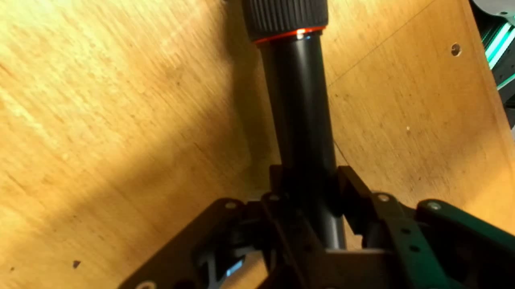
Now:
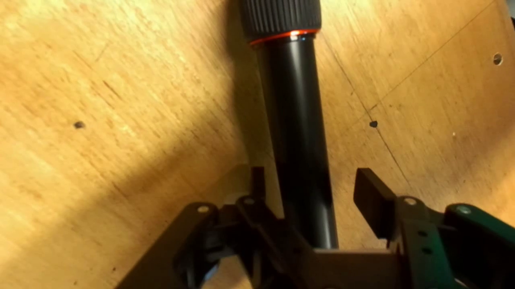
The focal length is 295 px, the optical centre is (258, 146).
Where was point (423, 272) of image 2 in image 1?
on the gripper
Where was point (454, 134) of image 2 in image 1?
[408, 128]
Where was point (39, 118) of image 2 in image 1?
out of view
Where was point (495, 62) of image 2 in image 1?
[452, 53]
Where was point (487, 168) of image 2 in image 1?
[444, 165]
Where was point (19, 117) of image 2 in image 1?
out of view
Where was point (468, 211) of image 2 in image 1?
on the gripper
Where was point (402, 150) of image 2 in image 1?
[350, 144]
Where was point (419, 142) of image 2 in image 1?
[369, 135]
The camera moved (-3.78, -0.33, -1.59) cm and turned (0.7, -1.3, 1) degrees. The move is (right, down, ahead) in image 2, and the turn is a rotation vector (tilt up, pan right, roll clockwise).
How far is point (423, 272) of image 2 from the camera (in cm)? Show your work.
Same point in image 1: it moves with the camera, so can't triangulate
Depth ~ 7.7 cm
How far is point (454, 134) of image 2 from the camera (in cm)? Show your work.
Same point in image 1: (408, 128)
Lens distortion: small
With the camera's turn undone = (408, 128) rotated by (-0.7, 1.3, -1) degrees = (416, 129)
Shift in x = 416 - 454 = -38 px
Pixels from centre = 416 - 258 = 158 px
Depth = (focal length * move right - pixels from centre * move ahead) / shift = (295 * (-3.78) - 158 * (-1.59)) / (-38) = (-1115.1 - (-251.22)) / (-38) = -863.88 / (-38) = 22.7 cm
